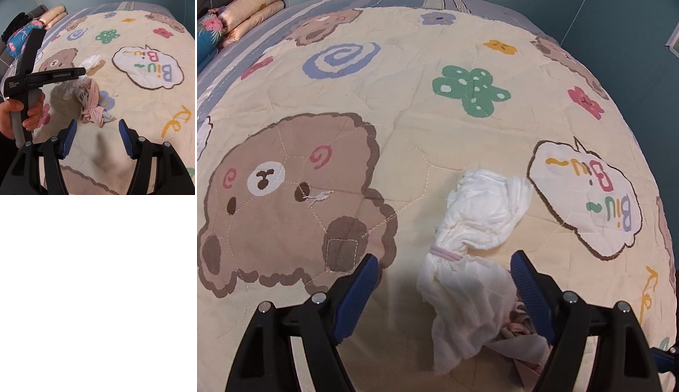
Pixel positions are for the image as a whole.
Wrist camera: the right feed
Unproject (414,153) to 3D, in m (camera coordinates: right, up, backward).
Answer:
(-0.020, 0.037, -0.172)

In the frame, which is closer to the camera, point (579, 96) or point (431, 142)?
point (431, 142)

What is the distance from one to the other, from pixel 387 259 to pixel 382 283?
0.02 m

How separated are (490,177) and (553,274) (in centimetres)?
9.8

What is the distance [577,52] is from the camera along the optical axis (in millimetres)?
868

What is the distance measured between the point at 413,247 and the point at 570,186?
165 mm

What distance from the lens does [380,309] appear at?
119 millimetres

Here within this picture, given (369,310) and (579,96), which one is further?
(579,96)

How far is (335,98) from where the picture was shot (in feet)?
0.63

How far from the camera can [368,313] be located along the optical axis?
0.12 metres

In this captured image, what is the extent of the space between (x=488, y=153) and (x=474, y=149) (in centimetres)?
1.3

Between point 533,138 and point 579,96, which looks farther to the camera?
point 579,96

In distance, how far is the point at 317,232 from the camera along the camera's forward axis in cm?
13.6

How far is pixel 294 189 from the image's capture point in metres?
0.14

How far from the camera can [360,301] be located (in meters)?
0.08

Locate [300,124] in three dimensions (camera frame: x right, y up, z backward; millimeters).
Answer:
(-144, 75, -172)

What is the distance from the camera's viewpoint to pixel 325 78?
20.5 cm
